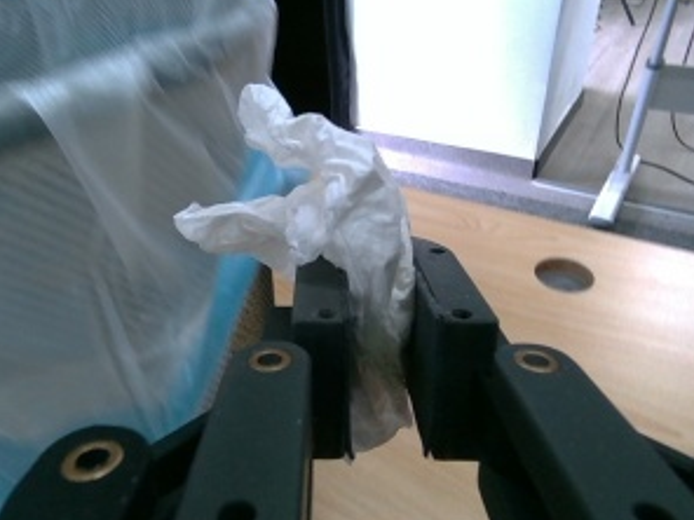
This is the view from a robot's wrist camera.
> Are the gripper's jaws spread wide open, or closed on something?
Closed on something
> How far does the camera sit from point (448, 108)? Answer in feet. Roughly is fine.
6
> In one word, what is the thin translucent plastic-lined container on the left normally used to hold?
Trash
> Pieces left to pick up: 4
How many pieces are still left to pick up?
4 pieces
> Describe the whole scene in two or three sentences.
A black gripper holds a crumpled white tissue above a light wooden surface with a round hole in it. On the left is a mesh container lined with a translucent plastic bag. In the background there are a white panel, a grey metal stand leg and some dark cables on the floor.
